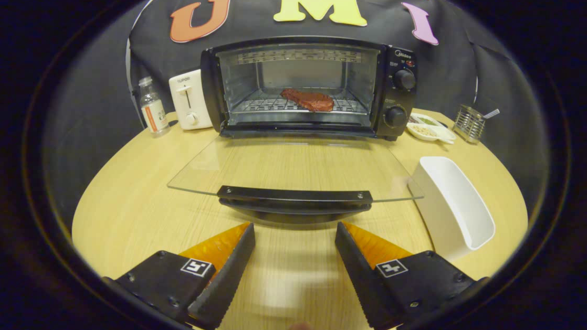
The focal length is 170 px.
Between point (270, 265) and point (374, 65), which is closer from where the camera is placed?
point (270, 265)

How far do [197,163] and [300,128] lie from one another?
0.18m

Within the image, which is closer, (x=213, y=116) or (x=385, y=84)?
(x=385, y=84)

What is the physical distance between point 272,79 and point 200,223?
16.59 inches

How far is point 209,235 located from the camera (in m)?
0.14

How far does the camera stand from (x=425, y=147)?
10.40 inches

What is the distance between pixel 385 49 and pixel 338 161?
0.21 meters

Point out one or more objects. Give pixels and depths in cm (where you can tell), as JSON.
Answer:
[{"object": "dark handle", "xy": [295, 197], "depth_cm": 12.7}, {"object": "toaster oven", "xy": [308, 88], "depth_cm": 40.2}, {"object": "white tub", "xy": [453, 204]}, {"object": "wire rack", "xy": [272, 105]}, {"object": "round wooden table", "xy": [130, 215]}, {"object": "white toaster", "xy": [188, 99], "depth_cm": 28.0}]

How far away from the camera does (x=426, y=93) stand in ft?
1.67

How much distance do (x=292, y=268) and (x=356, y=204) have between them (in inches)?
3.36

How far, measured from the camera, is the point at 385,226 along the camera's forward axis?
14.8 centimetres

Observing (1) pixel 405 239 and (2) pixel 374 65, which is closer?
(1) pixel 405 239

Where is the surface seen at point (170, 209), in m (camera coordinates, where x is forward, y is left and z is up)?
(0.167, 0.158, -0.066)

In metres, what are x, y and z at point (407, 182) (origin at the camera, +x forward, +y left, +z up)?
(0.194, -0.158, -0.030)

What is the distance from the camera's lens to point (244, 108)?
0.960 ft

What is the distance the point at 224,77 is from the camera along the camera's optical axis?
22.7 centimetres

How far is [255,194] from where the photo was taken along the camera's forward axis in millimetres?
129

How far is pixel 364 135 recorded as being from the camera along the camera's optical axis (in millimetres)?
251
